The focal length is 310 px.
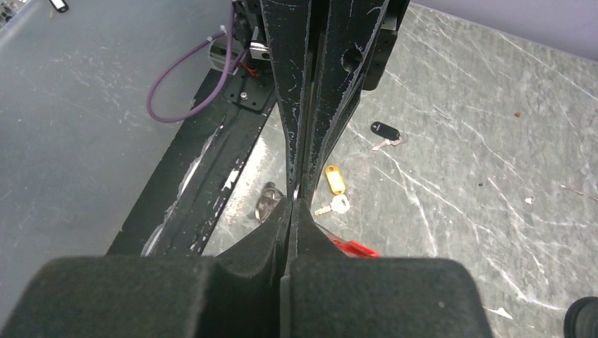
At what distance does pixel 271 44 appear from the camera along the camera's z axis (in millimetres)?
123

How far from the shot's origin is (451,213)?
0.46 meters

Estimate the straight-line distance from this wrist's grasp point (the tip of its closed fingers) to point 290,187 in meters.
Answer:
0.009

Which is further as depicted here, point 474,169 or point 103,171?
point 474,169

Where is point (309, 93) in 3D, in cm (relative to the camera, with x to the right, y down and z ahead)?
(0.2, -3.2, 13.3)

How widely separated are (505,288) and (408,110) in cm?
30.4

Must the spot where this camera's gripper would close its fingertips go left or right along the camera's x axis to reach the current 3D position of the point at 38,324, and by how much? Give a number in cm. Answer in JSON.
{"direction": "left", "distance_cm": 2.0}

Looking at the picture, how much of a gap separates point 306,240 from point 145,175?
0.44 m

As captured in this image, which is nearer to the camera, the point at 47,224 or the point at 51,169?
the point at 47,224

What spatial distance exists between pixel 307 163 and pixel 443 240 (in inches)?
15.04

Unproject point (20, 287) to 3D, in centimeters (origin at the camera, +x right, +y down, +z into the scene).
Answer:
(-37.4, 15.8, 39.9)

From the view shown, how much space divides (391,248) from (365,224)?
0.159 feet

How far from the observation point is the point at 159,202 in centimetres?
44.4

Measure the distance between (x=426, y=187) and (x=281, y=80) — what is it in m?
0.41

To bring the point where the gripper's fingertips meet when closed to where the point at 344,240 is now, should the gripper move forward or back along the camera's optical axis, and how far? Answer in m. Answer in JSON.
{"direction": "forward", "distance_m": 0.294}

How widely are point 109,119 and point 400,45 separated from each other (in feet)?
1.71

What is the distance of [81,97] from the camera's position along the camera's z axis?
0.50 meters

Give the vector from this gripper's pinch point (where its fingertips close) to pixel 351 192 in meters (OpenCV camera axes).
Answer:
(0.078, 0.020, 0.319)

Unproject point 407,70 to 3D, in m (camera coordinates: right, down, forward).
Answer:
(0.186, -0.176, 0.552)

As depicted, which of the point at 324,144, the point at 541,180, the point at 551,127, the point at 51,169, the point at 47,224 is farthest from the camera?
the point at 551,127

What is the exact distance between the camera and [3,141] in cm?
46.6

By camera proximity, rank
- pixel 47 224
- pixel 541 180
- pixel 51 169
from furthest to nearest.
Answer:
1. pixel 541 180
2. pixel 51 169
3. pixel 47 224

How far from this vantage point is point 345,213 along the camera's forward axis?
0.46 m

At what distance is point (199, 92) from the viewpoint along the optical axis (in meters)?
0.51

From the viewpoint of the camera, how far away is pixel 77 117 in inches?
19.09

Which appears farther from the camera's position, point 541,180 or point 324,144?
point 541,180

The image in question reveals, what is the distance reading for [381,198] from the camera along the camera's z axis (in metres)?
0.47
